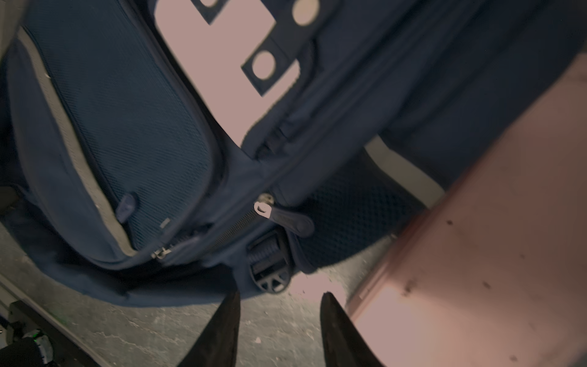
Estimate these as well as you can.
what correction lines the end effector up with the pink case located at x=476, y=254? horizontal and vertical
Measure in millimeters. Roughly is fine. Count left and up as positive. (-110, 3)
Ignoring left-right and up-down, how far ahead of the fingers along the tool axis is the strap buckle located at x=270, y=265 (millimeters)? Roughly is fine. 34
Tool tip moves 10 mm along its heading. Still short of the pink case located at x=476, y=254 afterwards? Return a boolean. True
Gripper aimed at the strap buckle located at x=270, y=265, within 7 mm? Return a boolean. False
